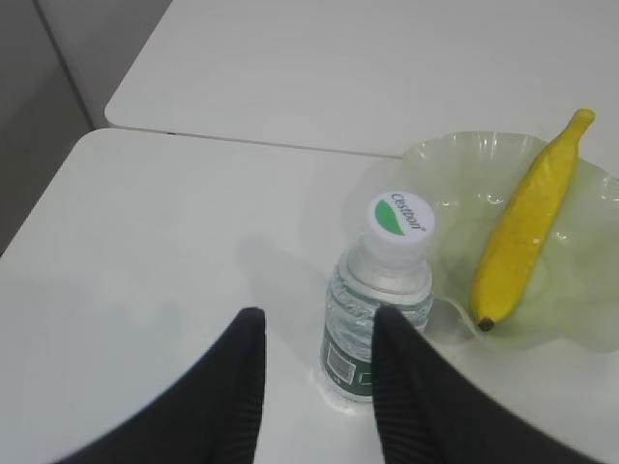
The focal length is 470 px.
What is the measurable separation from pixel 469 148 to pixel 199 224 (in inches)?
10.18

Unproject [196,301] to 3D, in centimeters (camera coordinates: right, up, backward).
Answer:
(-9.2, -6.9, -38.5)

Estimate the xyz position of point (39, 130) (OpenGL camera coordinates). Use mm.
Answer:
(-656, 206, -1162)

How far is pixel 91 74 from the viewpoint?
1.21m

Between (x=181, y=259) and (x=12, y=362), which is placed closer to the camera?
(x=12, y=362)

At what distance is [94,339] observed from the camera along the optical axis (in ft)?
1.19

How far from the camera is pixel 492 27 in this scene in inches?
26.76

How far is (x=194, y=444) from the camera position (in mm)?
64

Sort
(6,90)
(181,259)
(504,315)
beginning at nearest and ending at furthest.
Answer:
(504,315), (181,259), (6,90)

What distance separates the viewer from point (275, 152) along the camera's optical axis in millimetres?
502

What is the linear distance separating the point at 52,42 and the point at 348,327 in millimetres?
1180

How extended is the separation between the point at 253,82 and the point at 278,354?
35.0 cm

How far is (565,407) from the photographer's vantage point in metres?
0.34

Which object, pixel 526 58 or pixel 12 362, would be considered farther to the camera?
pixel 526 58

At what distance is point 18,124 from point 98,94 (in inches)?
8.67

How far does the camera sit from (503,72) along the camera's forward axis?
1.996ft

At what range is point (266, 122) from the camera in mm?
533

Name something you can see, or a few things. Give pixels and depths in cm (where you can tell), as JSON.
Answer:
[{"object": "banana", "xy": [528, 223], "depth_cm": 40.1}, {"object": "water bottle", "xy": [381, 289]}, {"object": "pale green plate", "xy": [454, 156], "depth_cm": 44.1}]
